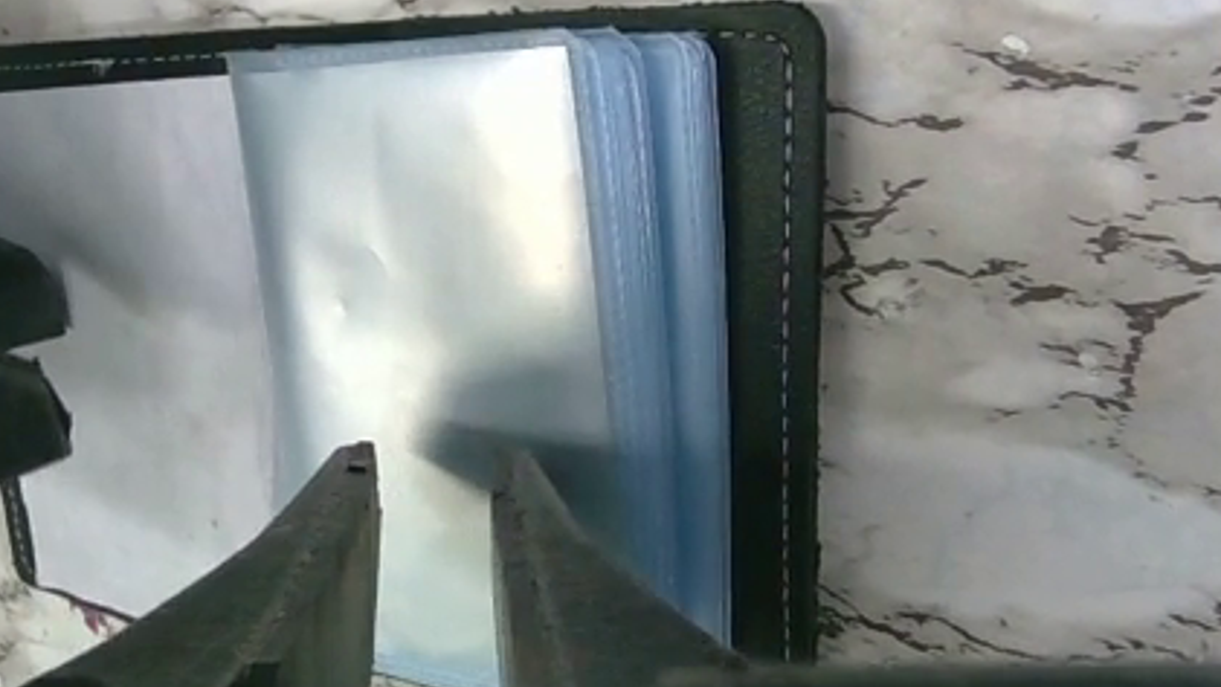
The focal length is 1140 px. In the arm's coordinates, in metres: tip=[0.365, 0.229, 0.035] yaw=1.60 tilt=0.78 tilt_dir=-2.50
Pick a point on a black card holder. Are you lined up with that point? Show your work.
Black card holder: at (770, 42)
Spot straight below the gripper: (465, 456)
Offset right in the picture: about 0.039 m
Offset up in the picture: about 0.055 m
Picture right, in the arm's axes = (cos(yaw), sin(yaw)) = (cos(1.60), sin(1.60)) = (-0.029, 1.000)
Picture up, in the arm's axes = (-sin(yaw), cos(yaw)) = (-1.000, -0.029)
Move = offset right * picture right + offset up * picture up = 0.039 * (-0.029, 1.000) + 0.055 * (-1.000, -0.029) = (-0.056, 0.037) m
New position = tip + move = (0.365, 0.229) + (-0.056, 0.037) = (0.309, 0.266) m
Distance to move = sqrt((-0.056)^2 + 0.037^2) = 0.067 m
Lined up (within 0.02 m)? 0.067 >= 0.02, so no
